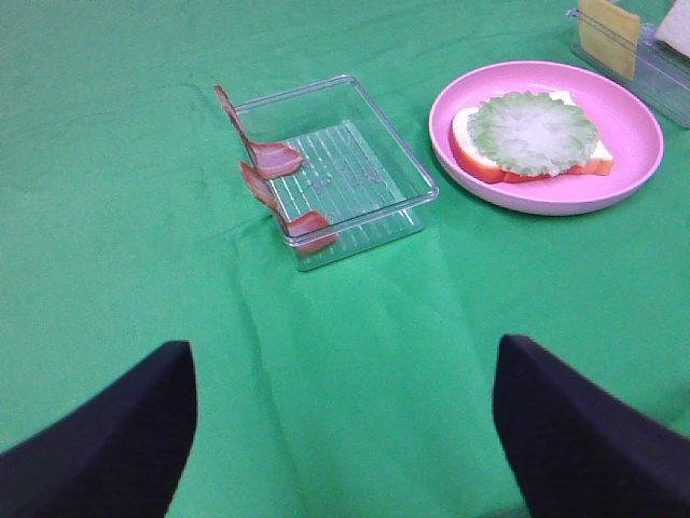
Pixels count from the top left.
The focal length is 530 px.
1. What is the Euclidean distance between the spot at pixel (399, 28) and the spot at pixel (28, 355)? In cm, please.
Looks like 55.8 centimetres.
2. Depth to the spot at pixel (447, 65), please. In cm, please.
Depth: 63.6 centimetres.
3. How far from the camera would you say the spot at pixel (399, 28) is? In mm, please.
I'd say 697 millimetres.
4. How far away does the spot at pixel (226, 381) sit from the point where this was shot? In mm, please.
Around 385 millimetres.
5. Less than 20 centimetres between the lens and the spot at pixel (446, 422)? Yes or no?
No.
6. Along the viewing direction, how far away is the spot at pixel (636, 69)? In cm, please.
It's 58.8 centimetres away.
